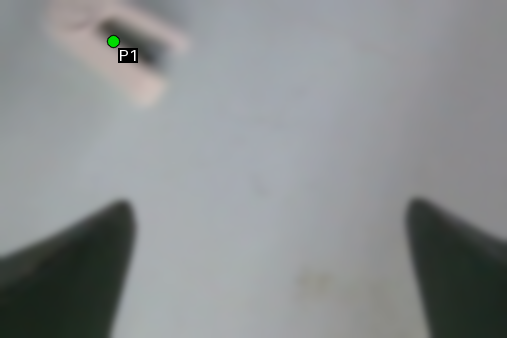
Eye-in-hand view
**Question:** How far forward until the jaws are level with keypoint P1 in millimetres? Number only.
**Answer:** 108

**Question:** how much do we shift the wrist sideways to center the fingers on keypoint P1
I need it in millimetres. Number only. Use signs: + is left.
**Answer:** 78

